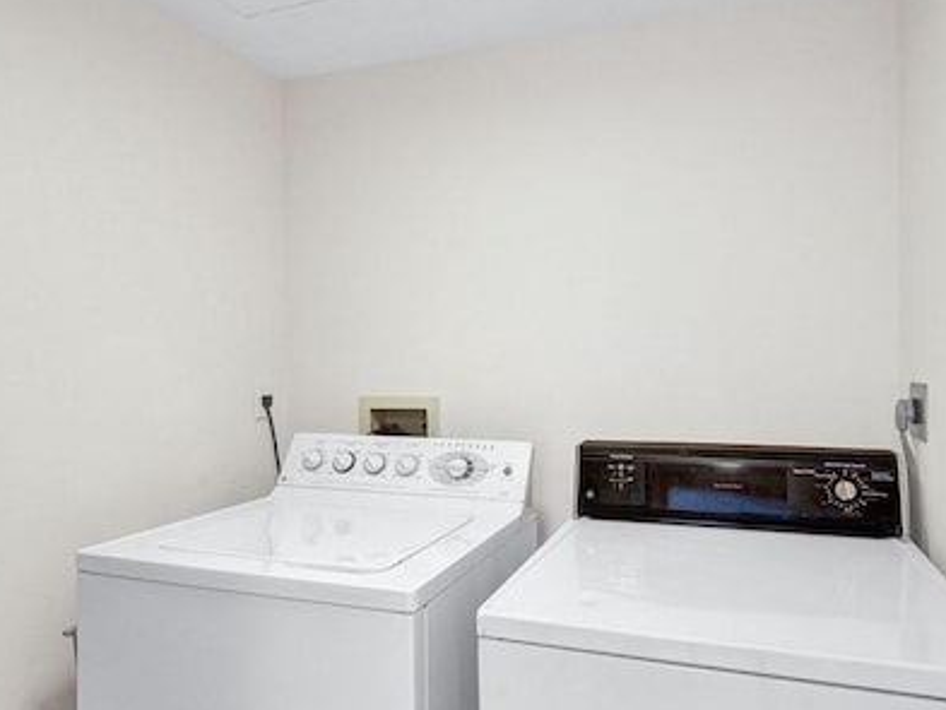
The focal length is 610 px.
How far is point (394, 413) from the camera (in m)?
1.837
